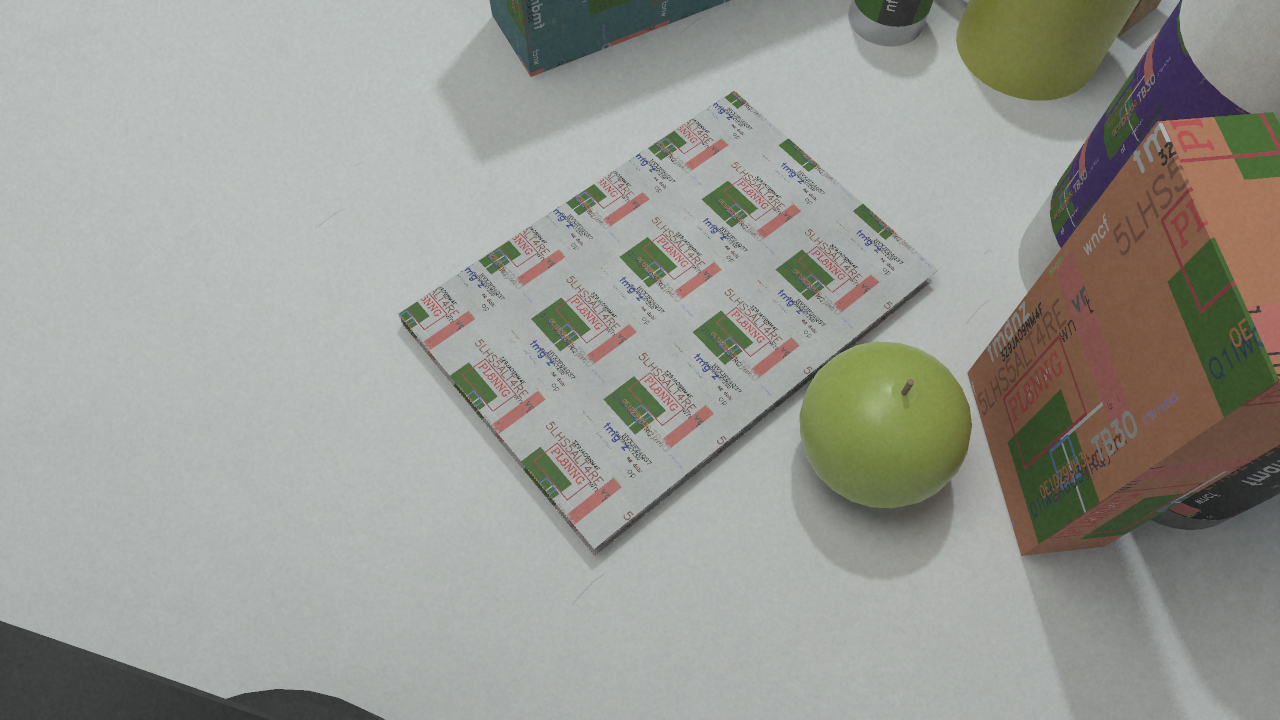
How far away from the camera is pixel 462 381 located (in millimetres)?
430

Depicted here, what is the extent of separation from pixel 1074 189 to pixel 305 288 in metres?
0.362

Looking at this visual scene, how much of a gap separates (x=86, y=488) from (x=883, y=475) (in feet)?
1.128

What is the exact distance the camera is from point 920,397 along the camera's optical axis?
14.64 inches

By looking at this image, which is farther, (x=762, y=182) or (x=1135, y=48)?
(x=1135, y=48)

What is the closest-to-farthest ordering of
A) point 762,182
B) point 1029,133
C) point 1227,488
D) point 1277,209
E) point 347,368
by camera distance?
point 1277,209
point 1227,488
point 347,368
point 762,182
point 1029,133

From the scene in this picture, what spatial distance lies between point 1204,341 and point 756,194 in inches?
9.53

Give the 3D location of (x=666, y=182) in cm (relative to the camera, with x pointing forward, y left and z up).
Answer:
(48.2, -1.4, 9.1)

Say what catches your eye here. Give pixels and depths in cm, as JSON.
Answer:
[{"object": "box", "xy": [1144, 341], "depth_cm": 30.6}]

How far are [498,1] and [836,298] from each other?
0.817ft

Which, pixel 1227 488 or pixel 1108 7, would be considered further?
pixel 1108 7

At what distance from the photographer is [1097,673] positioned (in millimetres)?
389

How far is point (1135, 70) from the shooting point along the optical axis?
37.6 centimetres

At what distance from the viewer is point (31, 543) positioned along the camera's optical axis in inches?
15.98

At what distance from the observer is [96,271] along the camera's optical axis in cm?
46.7

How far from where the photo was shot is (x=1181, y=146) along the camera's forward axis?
0.930 ft

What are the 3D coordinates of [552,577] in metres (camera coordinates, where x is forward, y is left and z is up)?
(0.403, 0.037, -0.093)

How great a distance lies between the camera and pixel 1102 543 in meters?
0.405
